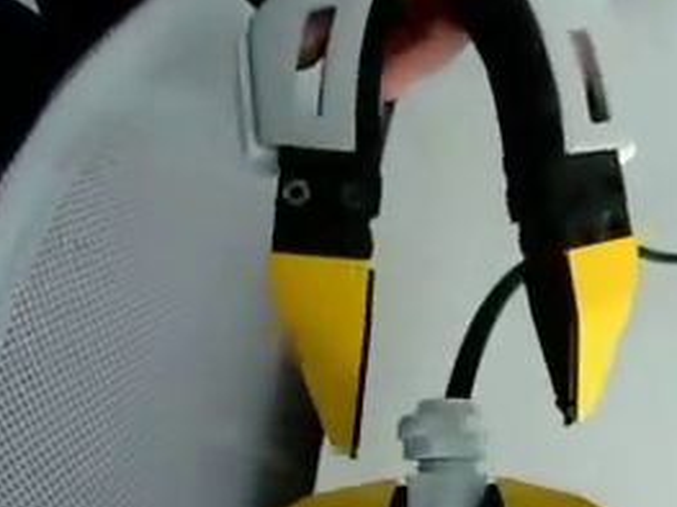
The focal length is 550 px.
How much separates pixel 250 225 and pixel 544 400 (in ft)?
0.637

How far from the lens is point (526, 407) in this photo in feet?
0.875

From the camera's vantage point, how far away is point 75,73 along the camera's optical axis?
0.783 ft

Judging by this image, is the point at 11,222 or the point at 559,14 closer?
the point at 559,14

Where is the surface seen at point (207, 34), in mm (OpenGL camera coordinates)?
(-79, 123, -290)

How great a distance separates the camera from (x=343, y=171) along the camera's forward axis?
0.117m

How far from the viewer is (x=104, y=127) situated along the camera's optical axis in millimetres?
252

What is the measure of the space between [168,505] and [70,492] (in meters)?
0.056

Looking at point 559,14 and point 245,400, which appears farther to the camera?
point 245,400

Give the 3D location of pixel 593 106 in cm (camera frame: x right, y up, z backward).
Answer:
(6.2, 3.6, -12.0)

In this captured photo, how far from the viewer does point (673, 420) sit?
0.243m

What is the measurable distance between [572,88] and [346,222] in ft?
0.211

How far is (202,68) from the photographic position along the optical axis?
29.2 centimetres

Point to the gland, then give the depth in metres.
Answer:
[446,464], 0.111 metres

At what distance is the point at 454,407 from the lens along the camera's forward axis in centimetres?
11.7

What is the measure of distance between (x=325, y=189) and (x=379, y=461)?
196 millimetres

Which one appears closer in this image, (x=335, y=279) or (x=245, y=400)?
(x=335, y=279)

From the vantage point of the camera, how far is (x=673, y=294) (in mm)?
278
